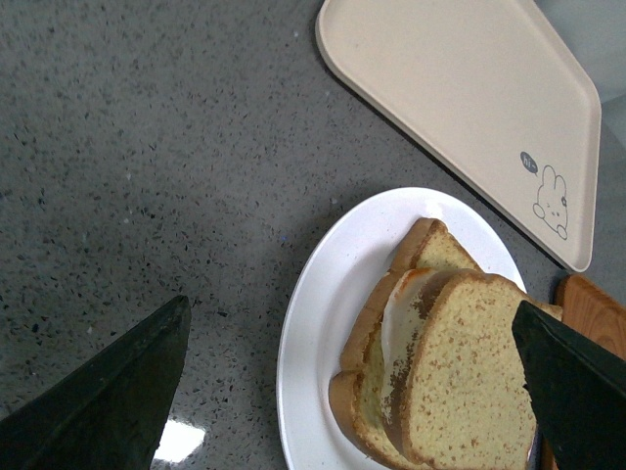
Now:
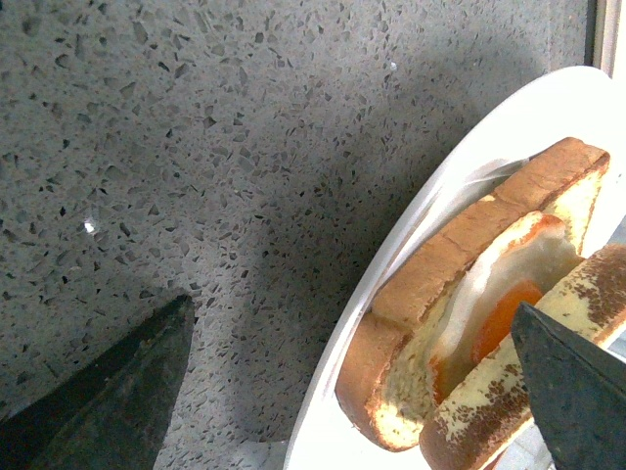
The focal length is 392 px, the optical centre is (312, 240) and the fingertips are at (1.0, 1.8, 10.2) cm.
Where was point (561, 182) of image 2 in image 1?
[416, 247]
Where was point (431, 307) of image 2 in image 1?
[369, 352]
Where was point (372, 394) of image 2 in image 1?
[354, 420]
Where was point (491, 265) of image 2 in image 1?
[390, 312]
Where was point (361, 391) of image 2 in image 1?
[347, 421]
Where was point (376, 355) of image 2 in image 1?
[345, 394]
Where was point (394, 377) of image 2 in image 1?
[367, 406]
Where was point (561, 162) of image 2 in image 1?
[415, 235]
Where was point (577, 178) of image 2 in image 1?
[425, 241]
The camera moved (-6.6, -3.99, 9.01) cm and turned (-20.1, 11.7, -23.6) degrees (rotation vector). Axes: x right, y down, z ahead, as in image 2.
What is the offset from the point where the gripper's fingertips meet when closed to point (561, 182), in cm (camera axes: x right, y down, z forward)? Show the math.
Match in image 1: (416, 247)
Lens distortion: small
Without the rotation = (416, 247) rotated by (20.1, -11.7, 23.6) degrees = (354, 136)
Disparity in x = 354 - 561 = -207 px
Pixels from centre = 354 - 312 = 42 px
Depth = (focal length · move right - pixels from centre · move ahead) / disparity = (392 · (-6.6) - 42 · 9.01) / (-207) = (-2587.2 - 378.42) / (-207) = -2965.62 / (-207) = 14.3 cm
Right of the camera = (x - centre x) · depth / focal length = (561 - 312) · 14.3 / 392 = 9.1 cm
Down from the camera = (y - centre y) · depth / focal length = (182 - 240) · 14.3 / 392 = -2.1 cm
From the fingertips = (right, down, depth) - fingertips = (9.1, -2.1, 14.3) - (1.0, 1.8, 10.2) = (8.1, -3.9, 4.1) cm
Between the fingers? no
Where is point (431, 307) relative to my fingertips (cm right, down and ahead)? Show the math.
Match in image 1: (369, 352)
Lens distortion: small
Without the rotation = (369, 352) rotated by (20.1, -11.7, 23.6) degrees = (269, 211)
Disparity in x = 269 - 431 = -162 px
Pixels from centre = 269 - 312 = -43 px
Depth = (focal length · move right - pixels from centre · move ahead) / disparity = (392 · (-6.6) - (-43) · 9.01) / (-162) = (-2587.2 - (-387.43)) / (-162) = -2199.77 / (-162) = 13.6 cm
Right of the camera = (x - centre x) · depth / focal length = (431 - 312) · 13.6 / 392 = 4.1 cm
Down from the camera = (y - centre y) · depth / focal length = (307 - 240) · 13.6 / 392 = 2.3 cm
From the fingertips = (right, down, depth) - fingertips = (4.1, 2.3, 13.6) - (1.0, 1.8, 10.2) = (3.1, 0.5, 3.4) cm
Between the fingers? no
